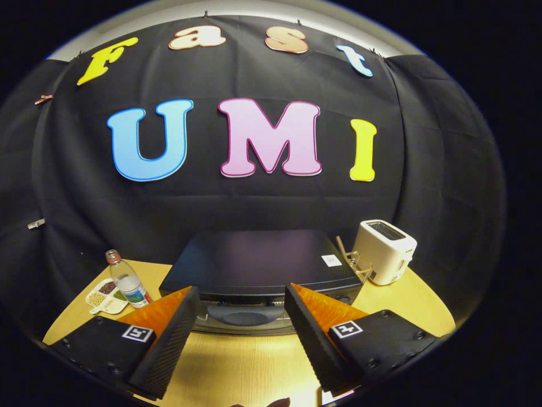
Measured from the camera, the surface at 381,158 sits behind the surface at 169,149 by 219 millimetres.
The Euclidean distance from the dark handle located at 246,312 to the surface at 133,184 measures 590 millimetres.
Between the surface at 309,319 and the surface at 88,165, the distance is 812 millimetres.
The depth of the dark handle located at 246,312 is 200 millimetres.
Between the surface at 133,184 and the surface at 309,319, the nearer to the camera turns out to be the surface at 309,319.
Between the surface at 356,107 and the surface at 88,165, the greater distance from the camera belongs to the surface at 356,107.
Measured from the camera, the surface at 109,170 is 465 millimetres away.
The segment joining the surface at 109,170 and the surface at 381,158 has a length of 1129 millimetres.
